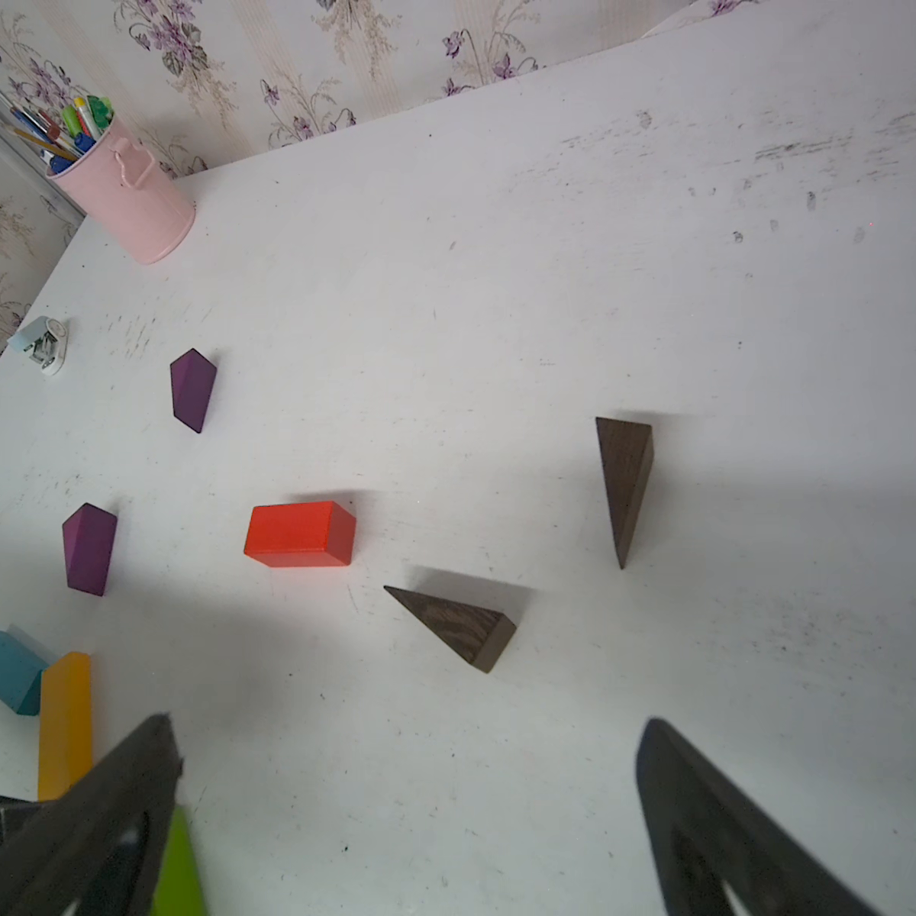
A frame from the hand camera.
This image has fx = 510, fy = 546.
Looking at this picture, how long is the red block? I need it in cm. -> Looks like 6.6 centimetres.
